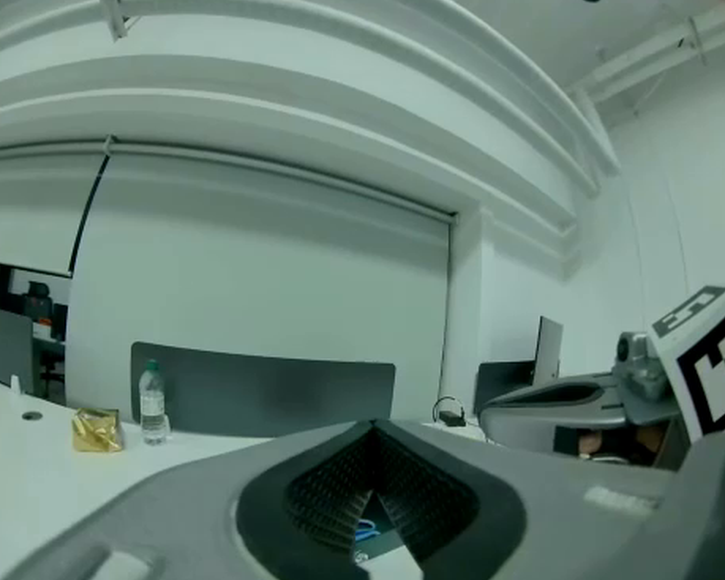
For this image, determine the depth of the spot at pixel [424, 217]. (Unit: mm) 1242mm
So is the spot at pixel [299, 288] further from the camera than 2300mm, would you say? Nope
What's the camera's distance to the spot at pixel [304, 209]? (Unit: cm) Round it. 102cm
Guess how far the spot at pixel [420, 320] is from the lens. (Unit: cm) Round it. 116cm
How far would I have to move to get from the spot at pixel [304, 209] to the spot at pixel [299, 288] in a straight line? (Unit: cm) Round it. 35cm
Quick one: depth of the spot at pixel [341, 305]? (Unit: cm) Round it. 103cm
